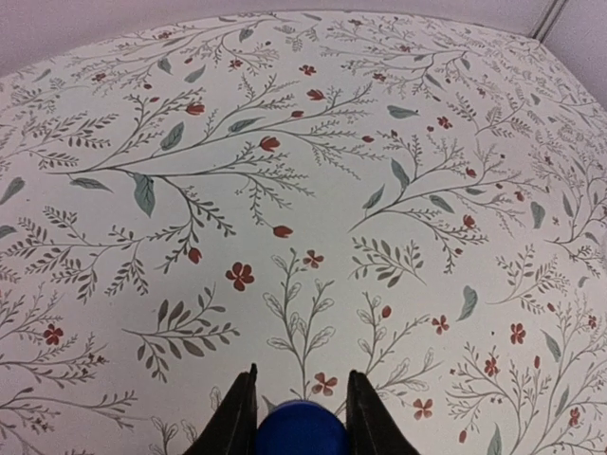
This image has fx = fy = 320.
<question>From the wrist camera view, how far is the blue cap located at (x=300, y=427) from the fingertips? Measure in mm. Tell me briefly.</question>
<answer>It measures 13 millimeters.</answer>
